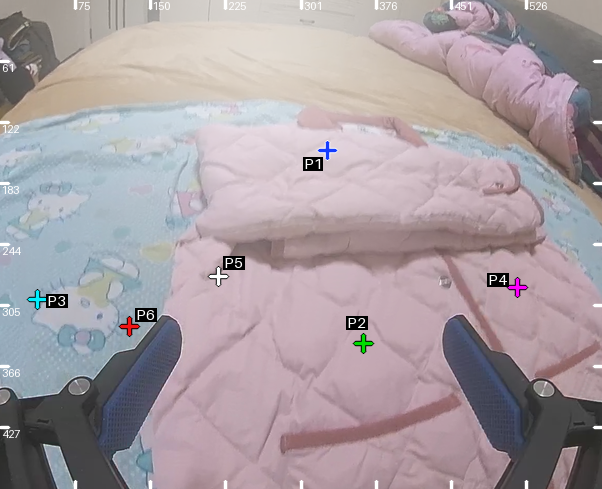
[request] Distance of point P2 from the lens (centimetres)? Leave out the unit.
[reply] 25.0
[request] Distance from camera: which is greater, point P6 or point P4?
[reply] point P4
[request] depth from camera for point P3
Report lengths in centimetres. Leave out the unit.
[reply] 24.1
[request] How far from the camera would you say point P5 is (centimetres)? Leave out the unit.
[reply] 27.4
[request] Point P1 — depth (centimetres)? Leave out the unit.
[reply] 37.7
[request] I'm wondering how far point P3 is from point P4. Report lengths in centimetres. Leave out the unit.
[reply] 53.5
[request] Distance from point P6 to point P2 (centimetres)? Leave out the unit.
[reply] 20.5
